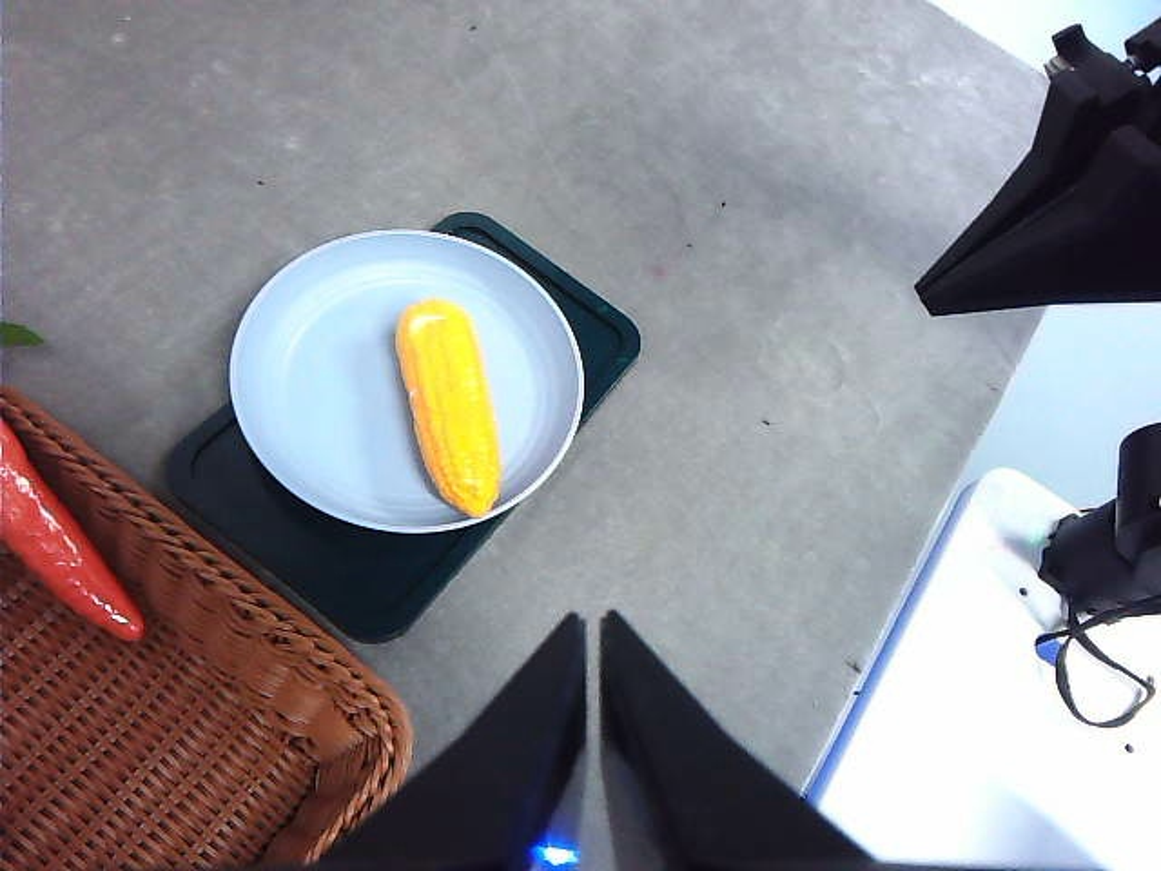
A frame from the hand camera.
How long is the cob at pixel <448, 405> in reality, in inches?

I'd put the cob at pixel <448, 405> at 5.4 inches.

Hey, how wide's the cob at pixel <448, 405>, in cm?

About 4.7 centimetres.

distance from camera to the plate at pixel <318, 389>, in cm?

It's 49.8 centimetres away.

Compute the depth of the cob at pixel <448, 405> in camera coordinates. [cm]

Around 46.8 centimetres.

